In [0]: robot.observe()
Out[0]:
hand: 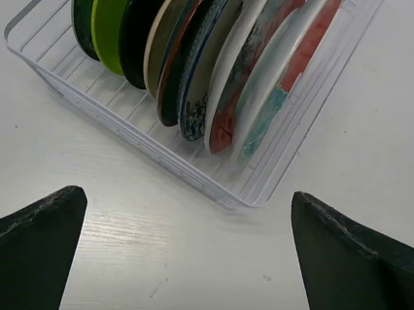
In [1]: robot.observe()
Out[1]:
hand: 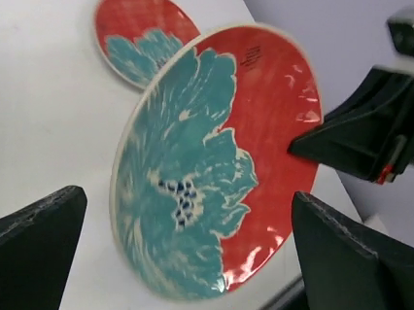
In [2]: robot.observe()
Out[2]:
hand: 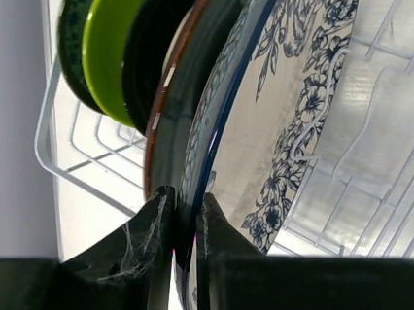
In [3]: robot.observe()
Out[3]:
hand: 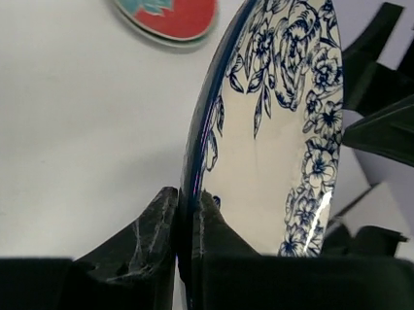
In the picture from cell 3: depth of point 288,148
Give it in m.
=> roughly 0.24m
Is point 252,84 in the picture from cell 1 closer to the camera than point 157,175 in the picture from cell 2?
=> no
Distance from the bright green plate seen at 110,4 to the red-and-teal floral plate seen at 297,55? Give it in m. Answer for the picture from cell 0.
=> roughly 0.19m
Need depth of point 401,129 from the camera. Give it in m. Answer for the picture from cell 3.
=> roughly 0.28m
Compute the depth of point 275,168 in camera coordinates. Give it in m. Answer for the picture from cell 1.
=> roughly 0.34m
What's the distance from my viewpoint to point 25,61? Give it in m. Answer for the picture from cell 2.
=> roughly 0.47m
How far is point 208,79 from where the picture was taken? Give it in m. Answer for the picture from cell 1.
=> roughly 0.25m
